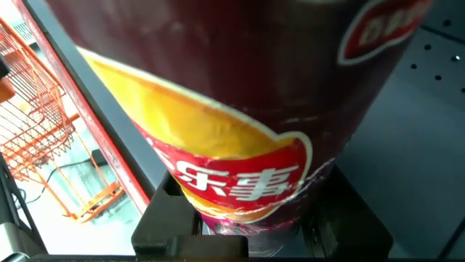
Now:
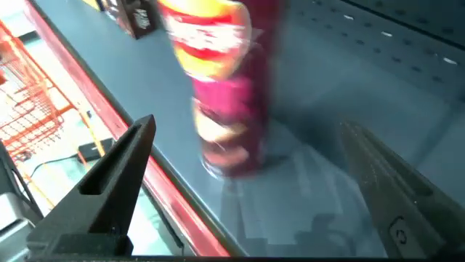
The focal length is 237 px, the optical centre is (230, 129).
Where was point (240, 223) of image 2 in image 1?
out of view
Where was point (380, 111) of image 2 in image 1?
[416, 139]
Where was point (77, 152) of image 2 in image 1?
[90, 157]
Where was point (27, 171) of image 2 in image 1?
[43, 175]
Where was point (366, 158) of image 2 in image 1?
on the gripper
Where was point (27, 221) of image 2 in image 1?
[24, 255]
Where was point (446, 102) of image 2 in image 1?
out of view
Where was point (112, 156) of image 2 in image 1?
on the gripper
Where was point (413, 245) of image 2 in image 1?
on the gripper
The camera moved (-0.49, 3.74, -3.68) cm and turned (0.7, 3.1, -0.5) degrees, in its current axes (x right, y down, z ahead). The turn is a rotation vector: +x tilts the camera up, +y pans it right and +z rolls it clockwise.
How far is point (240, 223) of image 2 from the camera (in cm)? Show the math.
Same point in image 1: out of view, so can't triangulate
Estimated depth ≈ 22.1 cm
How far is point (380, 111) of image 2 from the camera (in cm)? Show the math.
Same point in image 1: (416, 139)
Lens distortion: small
Without the rotation = (416, 139) rotated by (-0.7, -3.1, 0.5) degrees = (396, 143)
Parallax in y = 143 - 111 = 32 px
Pixels from centre = 143 - 129 = 14 px
Depth = (focal length · move down - pixels from centre · move ahead) / parallax = (237 · 3.74 - 14 · (-3.68)) / 32 = (886.38 - (-51.52)) / 32 = 937.9 / 32 = 29.3 cm
